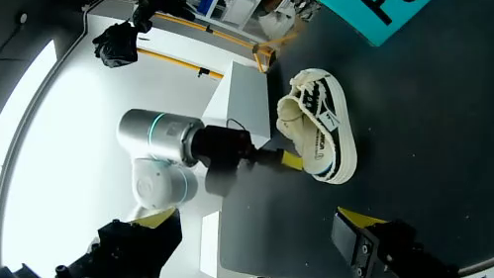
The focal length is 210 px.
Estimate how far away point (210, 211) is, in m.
1.637
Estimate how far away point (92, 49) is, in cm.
160.0
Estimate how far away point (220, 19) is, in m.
2.210
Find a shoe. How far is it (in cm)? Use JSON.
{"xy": [313, 119], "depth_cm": 32.2}
